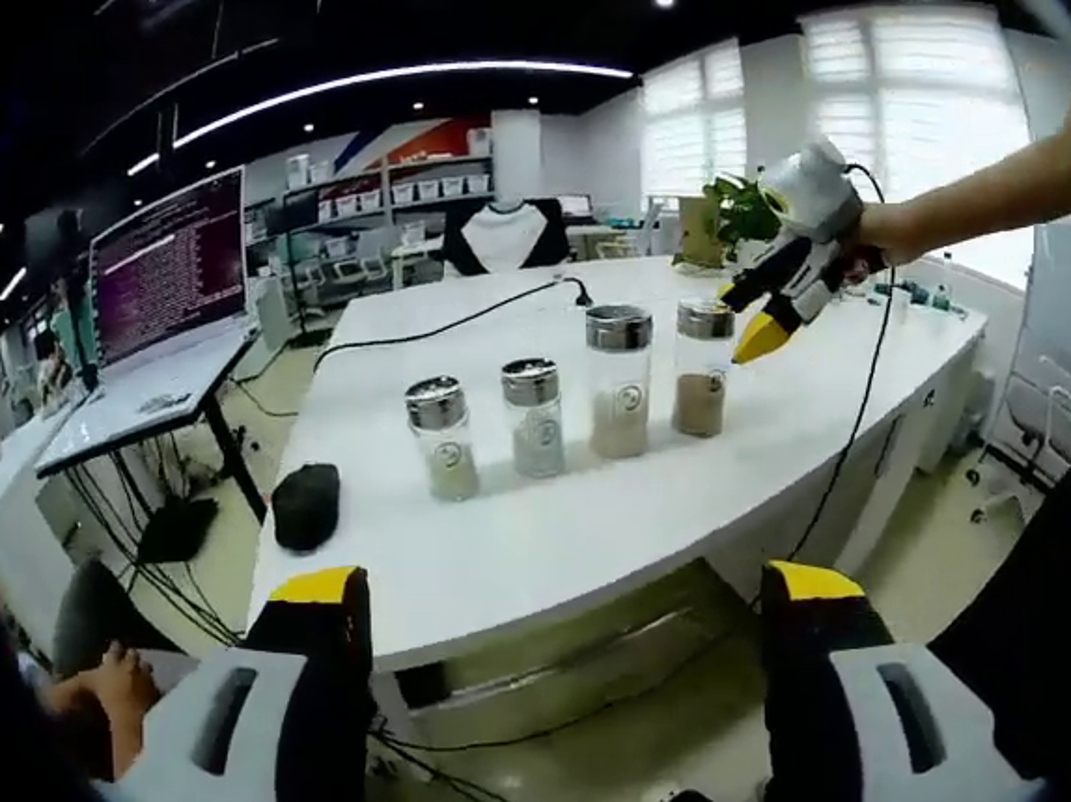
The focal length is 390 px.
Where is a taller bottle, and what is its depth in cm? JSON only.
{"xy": [618, 381], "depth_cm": 31.3}
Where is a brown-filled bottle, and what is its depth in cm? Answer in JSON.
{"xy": [702, 368], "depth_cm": 33.9}
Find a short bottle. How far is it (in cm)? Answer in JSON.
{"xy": [443, 437], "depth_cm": 27.5}
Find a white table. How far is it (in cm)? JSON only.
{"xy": [575, 515], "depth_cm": 28.5}
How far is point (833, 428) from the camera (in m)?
0.362
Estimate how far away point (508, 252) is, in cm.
137.8
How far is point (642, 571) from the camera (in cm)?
24.0
